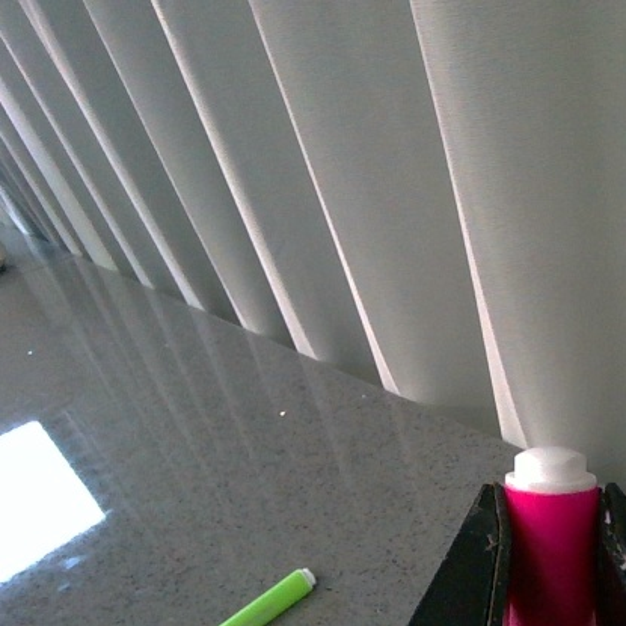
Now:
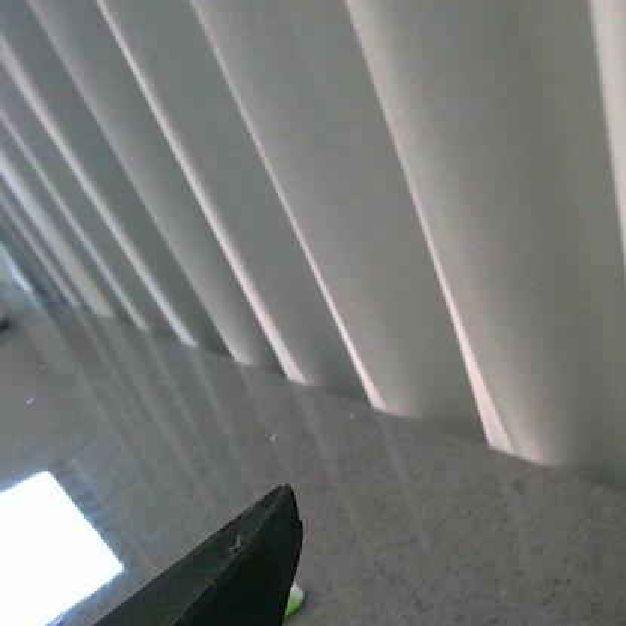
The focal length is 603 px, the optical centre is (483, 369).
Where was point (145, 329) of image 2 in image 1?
[149, 286]
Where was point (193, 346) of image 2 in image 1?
[200, 309]
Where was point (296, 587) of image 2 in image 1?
[309, 570]
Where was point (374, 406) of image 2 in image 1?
[387, 389]
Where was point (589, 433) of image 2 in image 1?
[605, 437]
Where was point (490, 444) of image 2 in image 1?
[505, 438]
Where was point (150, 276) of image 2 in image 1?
[159, 235]
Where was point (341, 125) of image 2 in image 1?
[381, 107]
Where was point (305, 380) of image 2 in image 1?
[315, 355]
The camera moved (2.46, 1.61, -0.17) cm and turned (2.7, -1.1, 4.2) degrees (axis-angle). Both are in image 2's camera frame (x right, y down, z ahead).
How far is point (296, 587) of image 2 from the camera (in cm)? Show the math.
In image 1: (309, 570)
Lens distortion: small
Corrected for the turn = (309, 570) rotated by (-2.7, 1.1, -4.2) degrees = (335, 613)
Parallax in x = 335 - 296 = 39 px
Pixels from centre = 335 - 483 = -148 px
Depth = (focal length * move right - pixels from centre * move ahead) / parallax = (603 * 2.46 - (-148) * (-0.17)) / 39 = (1483.38 - 25.16) / 39 = 1458.22 / 39 = 37.4 cm
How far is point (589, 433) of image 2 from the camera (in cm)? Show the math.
In image 1: (605, 437)
Lens distortion: small
Corrected for the turn = (605, 437) rotated by (-2.7, 1.1, -4.2) degrees = (624, 457)
Parallax in x = 624 - 589 = 35 px
Pixels from centre = 624 - 483 = 141 px
Depth = (focal length * move right - pixels from centre * move ahead) / parallax = (603 * 2.46 - 141 * (-0.17)) / 35 = (1483.38 - (-23.97)) / 35 = 1507.35 / 35 = 43.1 cm
